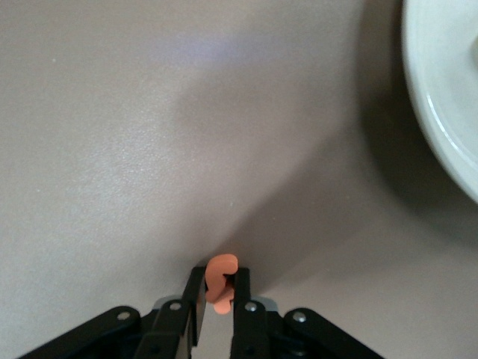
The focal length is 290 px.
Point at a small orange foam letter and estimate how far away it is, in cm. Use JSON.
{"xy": [220, 278], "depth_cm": 15.1}
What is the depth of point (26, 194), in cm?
15.1
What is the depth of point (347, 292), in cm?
15.9
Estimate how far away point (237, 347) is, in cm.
8.9
